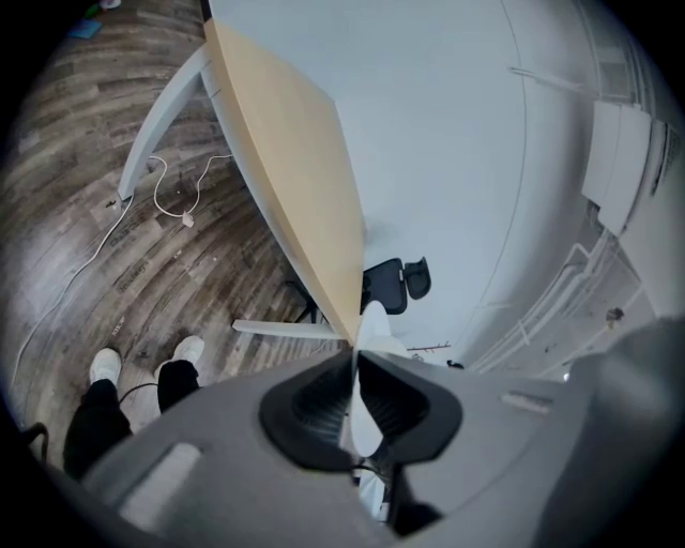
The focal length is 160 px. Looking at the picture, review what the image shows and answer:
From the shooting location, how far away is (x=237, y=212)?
859mm

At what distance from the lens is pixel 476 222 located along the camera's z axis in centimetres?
104.5

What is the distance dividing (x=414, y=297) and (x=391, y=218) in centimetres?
58.5

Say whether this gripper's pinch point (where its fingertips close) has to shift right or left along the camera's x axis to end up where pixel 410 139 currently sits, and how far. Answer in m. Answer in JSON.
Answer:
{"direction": "right", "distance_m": 0.376}

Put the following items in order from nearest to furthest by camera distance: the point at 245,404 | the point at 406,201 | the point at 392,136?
the point at 245,404 < the point at 392,136 < the point at 406,201

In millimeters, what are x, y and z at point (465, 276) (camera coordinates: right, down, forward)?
(1190, 42, 1404)

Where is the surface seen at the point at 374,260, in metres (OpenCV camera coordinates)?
(0.248, -0.105, 1.409)

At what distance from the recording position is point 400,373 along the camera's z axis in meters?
0.072

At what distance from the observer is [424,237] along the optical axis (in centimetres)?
119.6

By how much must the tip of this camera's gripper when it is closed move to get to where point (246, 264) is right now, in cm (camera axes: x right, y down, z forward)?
(-63.3, -10.1, 81.6)

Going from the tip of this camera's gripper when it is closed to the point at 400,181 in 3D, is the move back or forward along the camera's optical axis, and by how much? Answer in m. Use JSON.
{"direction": "forward", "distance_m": 0.837}

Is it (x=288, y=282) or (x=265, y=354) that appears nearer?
(x=265, y=354)

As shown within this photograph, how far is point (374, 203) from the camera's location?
3.514 ft

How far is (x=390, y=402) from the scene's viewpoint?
71mm

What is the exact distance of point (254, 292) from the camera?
3.153ft

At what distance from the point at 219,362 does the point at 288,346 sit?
58.9 cm

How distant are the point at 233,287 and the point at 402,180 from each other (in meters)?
1.236

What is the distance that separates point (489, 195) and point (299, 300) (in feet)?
5.854

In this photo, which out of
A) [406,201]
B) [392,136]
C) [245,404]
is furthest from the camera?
[406,201]

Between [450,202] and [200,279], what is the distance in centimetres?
159.4

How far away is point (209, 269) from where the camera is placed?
0.684 metres

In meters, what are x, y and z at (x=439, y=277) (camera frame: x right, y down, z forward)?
(0.906, 0.052, 1.443)

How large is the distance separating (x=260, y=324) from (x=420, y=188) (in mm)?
1269

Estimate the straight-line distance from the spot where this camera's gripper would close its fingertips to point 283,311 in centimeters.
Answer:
123.4

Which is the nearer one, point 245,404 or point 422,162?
point 245,404

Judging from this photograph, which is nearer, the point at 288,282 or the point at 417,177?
the point at 417,177

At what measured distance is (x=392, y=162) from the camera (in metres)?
0.871
